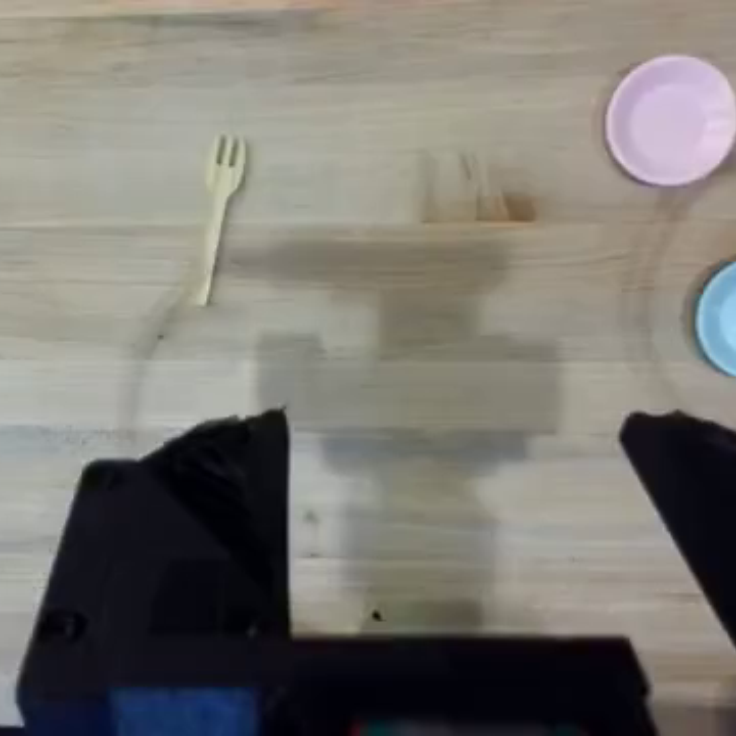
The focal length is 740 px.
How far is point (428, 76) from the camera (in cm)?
48.0
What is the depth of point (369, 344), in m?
0.497
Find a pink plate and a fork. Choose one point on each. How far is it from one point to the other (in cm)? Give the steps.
Pink plate: pixel (673, 111), depth: about 46.6 cm
Fork: pixel (223, 174), depth: about 49.4 cm
Offset in the image plane: about 28.6 cm
Depth offset = 49.4 - 46.6 = 2.8 cm
Distance = sqrt(offset in the image plane^2 + depth offset^2) = sqrt(28.6^2 + 2.8^2) = 28.7 cm
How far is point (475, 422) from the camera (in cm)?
49.7
